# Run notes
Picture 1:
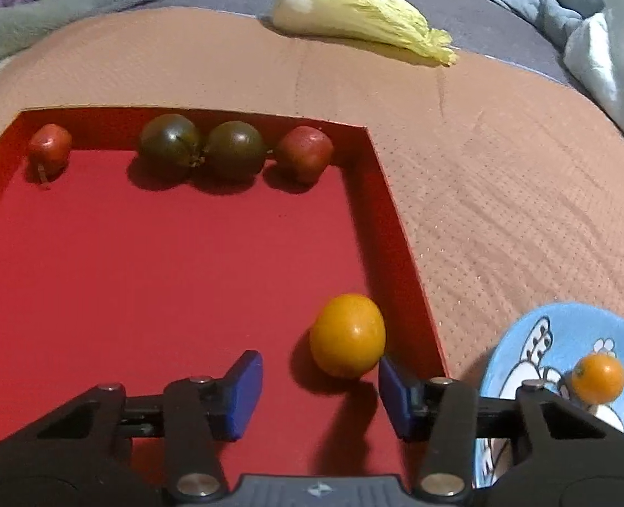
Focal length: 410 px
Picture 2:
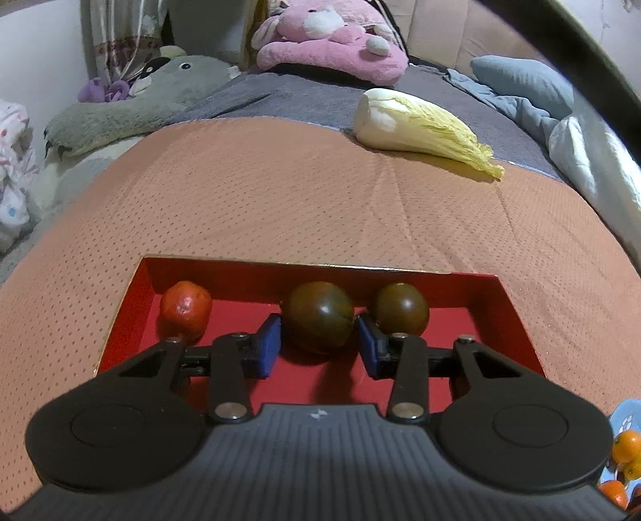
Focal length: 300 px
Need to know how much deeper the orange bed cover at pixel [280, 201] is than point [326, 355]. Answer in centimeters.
9.2 centimeters
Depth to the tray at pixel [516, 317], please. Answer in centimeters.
16.6 centimeters
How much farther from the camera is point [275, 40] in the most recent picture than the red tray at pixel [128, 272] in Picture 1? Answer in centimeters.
43.4 centimeters
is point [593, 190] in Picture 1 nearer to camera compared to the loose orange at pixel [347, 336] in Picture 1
No
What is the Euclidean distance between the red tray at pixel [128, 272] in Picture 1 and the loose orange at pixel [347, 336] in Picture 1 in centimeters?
11.3 centimeters
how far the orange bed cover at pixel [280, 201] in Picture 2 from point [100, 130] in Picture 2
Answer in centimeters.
60.3 centimeters
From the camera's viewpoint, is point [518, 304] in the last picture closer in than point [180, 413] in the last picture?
No
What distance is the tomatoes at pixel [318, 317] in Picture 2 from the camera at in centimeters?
14.3 centimeters
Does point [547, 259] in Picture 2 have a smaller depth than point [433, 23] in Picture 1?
Yes
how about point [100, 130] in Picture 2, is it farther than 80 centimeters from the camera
No
